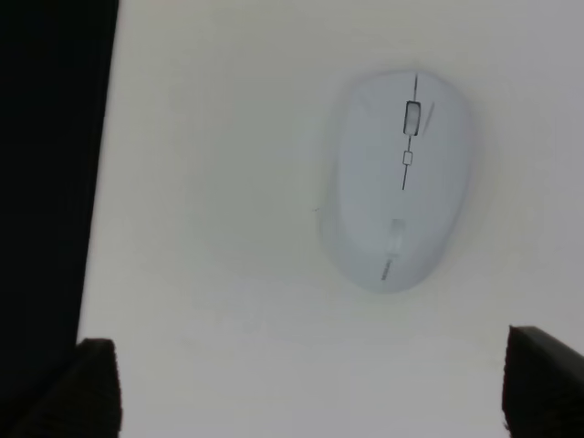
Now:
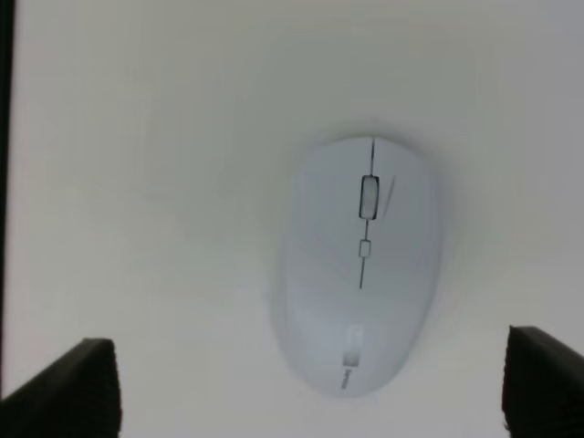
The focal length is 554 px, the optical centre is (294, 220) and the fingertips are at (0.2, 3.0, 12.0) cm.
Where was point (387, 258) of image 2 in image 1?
[424, 172]
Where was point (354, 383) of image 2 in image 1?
[393, 276]
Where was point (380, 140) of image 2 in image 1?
[422, 74]
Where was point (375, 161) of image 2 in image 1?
[418, 91]
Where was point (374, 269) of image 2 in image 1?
[415, 176]
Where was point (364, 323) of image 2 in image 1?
[404, 221]
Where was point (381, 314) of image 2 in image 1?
[419, 215]
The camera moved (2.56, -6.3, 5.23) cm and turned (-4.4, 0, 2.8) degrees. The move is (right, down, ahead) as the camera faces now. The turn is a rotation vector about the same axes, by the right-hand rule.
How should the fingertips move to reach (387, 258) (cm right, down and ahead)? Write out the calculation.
In image 1: (424, 172)
Lens distortion: small
Corrected for the turn = (424, 172) rotated by (4.4, 0, -2.8) degrees = (422, 122)
Disparity in y = 122 - 258 = -136 px
Pixels from centre = 122 - 220 = -98 px
Depth = (focal length × move down - pixels from centre × move ahead) / disparity = (554 × (-6.3) - (-98) × 5.23) / (-136) = (-3490.2 - (-512.54)) / (-136) = -2977.66 / (-136) = 21.9 cm
Right of the camera = (x - centre x) × depth / focal length = (387 - 294) × 21.9 / 554 = 3.7 cm
Down from the camera = (y - centre y) × depth / focal length = (258 - 220) × 21.9 / 554 = 1.5 cm
Offset = (right, down, depth) - fingertips = (3.7, 1.5, 21.9) - (0.2, 3.0, 12.0) = (3.5, -1.5, 9.9) cm
Would closing now pinch that exact spot? no
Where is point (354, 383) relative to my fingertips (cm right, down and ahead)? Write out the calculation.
In image 1: (393, 276)
Lens distortion: small
Corrected for the turn = (393, 276) rotated by (4.4, 0, -2.8) degrees = (394, 228)
Disparity in y = 228 - 383 = -155 px
Pixels from centre = 228 - 220 = 8 px
Depth = (focal length × move down - pixels from centre × move ahead) / disparity = (554 × (-6.3) - 8 × 5.23) / (-155) = (-3490.2 - 41.84) / (-155) = -3532.04 / (-155) = 22.8 cm
Right of the camera = (x - centre x) × depth / focal length = (354 - 294) × 22.8 / 554 = 2.5 cm
Down from the camera = (y - centre y) × depth / focal length = (383 - 220) × 22.8 / 554 = 6.7 cm
Offset = (right, down, depth) - fingertips = (2.5, 6.7, 22.8) - (0.2, 3.0, 12.0) = (2.3, 3.7, 10.8) cm
Would closing now pinch that exact spot? no
